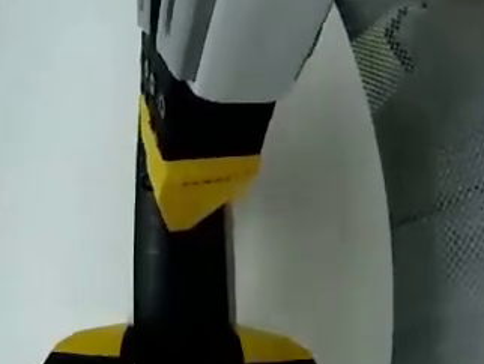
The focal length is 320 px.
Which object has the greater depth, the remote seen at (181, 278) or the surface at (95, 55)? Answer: The surface at (95, 55).
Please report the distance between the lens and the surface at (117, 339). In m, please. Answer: Approximately 0.084 meters.
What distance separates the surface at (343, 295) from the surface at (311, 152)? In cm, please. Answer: Approximately 7.3 centimeters.
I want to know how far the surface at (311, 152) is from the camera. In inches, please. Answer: Approximately 6.4 inches.
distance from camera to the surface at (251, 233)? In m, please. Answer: Approximately 0.144 meters.
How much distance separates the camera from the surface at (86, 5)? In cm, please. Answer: Approximately 17.7 centimeters.
